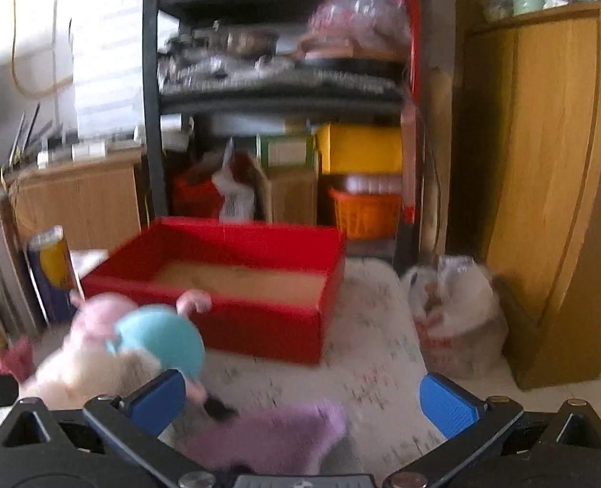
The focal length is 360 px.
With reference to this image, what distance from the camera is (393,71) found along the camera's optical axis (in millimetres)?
670

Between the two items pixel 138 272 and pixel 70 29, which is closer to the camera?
pixel 138 272

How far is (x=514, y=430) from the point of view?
6.6 cm

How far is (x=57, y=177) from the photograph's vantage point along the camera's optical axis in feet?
2.428

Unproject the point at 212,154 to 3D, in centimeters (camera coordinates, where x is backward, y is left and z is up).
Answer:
(-95.2, 23.9, 24.9)

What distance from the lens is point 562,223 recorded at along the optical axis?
1.740 ft

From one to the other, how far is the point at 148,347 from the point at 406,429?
8.55 inches

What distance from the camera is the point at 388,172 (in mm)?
815

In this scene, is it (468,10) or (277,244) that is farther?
(468,10)

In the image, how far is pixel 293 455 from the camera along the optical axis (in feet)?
0.664

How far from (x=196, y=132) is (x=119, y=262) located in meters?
0.728

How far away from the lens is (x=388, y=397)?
294 millimetres

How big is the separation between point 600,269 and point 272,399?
0.607 metres

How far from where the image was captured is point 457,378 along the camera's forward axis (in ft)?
2.112

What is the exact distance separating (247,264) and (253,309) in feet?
0.652

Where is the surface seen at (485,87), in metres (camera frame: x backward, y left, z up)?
(-0.803, -0.484, 0.434)

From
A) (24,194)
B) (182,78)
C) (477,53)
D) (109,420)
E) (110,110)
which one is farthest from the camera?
(110,110)

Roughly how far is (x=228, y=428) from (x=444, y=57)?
1.163 meters

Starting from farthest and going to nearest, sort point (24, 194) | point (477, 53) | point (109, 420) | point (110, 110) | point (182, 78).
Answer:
1. point (110, 110)
2. point (477, 53)
3. point (24, 194)
4. point (182, 78)
5. point (109, 420)

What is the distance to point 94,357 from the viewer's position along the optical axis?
0.198 metres

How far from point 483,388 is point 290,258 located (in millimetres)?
487

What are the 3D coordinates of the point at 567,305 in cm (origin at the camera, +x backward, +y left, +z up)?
(-51.6, -48.6, -9.4)

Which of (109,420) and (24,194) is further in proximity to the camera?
(24,194)
